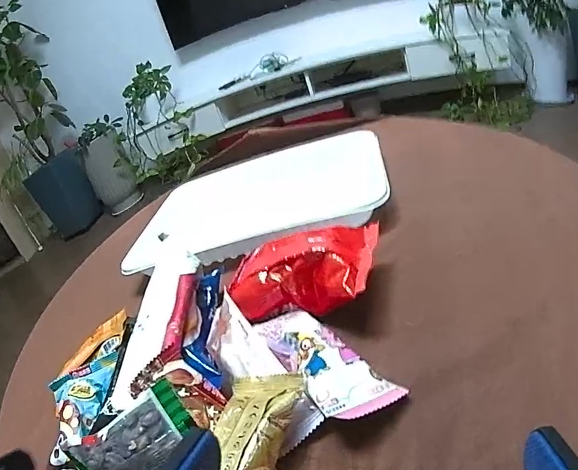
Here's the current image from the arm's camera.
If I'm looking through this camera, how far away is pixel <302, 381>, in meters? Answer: 0.193
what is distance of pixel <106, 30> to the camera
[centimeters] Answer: 205.0
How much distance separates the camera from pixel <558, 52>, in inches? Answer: 61.4
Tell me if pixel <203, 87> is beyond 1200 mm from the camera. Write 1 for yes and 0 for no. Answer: 1
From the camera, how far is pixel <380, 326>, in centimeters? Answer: 24.6
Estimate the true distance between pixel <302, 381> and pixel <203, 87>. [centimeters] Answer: 230.7
